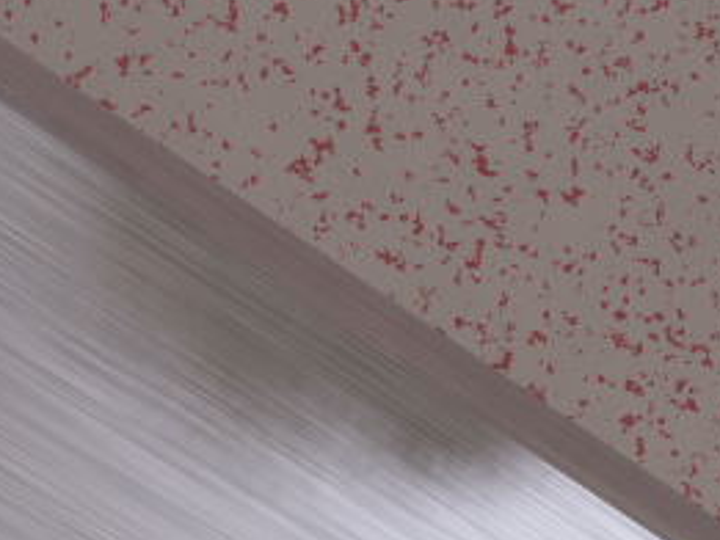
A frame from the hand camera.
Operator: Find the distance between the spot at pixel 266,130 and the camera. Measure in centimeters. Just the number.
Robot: 94.9
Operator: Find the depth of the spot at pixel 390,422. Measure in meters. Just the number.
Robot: 0.190
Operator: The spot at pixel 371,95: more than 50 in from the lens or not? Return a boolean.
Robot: False
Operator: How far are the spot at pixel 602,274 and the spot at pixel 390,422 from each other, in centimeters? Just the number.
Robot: 77.9
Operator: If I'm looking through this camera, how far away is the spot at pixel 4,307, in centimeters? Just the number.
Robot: 19.1
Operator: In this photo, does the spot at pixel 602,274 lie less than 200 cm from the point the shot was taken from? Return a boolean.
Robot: True
